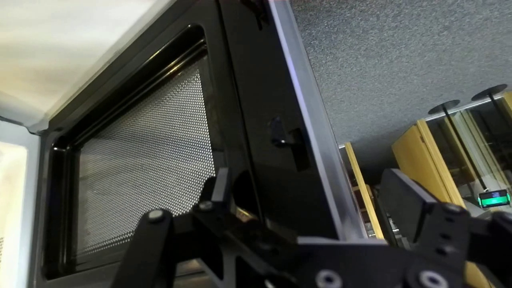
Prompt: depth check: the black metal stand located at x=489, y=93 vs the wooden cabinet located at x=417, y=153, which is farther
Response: the wooden cabinet

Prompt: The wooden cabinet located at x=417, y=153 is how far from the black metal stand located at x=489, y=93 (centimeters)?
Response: 112.2 centimeters

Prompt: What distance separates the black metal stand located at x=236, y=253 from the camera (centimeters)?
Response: 9.0 centimeters

